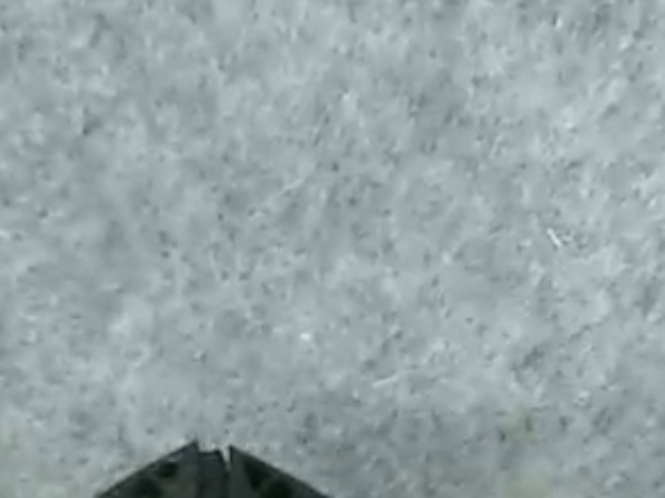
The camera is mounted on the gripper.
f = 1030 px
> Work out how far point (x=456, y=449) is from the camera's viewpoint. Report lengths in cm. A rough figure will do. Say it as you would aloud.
fifteen centimetres
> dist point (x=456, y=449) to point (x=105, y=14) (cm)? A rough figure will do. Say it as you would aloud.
eight centimetres
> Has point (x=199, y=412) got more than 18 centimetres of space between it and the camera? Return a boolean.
false
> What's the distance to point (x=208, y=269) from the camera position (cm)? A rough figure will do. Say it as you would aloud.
fourteen centimetres
